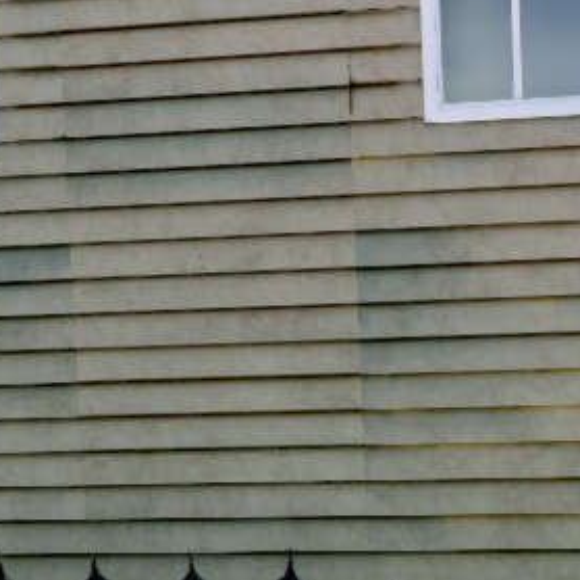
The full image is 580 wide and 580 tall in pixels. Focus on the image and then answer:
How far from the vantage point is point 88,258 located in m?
4.57

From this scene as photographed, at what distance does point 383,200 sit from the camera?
4709 millimetres

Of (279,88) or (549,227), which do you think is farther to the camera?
(549,227)

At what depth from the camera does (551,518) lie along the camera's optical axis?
509 cm

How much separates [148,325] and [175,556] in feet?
5.51

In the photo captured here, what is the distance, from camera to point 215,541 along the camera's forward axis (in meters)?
4.90

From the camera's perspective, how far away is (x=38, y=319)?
4.61 m

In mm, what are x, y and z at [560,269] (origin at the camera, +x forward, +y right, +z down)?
(4868, 1782, -166)

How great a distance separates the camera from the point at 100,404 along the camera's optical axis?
4710 millimetres

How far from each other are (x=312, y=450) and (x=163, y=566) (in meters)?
1.38

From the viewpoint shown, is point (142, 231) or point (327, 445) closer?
point (142, 231)

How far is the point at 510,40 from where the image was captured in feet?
15.4

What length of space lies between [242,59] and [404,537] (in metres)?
3.52

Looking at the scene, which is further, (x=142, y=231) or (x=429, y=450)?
(x=429, y=450)

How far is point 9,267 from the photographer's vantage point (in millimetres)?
4530

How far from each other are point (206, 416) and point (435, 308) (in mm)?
1764

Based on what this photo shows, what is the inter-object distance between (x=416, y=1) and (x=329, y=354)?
249cm

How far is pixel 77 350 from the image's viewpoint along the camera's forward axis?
4.66 m

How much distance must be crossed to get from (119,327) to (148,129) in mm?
1418

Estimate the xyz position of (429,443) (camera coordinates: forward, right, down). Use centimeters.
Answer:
(495, 92, 105)

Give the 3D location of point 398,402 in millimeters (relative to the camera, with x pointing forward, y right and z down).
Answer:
(4884, 706, 758)
